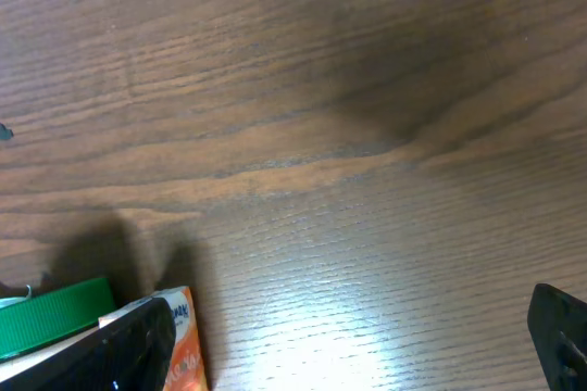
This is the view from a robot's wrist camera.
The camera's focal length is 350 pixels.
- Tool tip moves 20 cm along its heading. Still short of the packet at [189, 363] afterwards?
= no
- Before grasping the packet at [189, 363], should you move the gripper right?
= no
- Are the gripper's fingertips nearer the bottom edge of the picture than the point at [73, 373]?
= no
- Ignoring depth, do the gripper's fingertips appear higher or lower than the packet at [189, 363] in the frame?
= higher
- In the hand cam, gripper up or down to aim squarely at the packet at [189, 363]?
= down
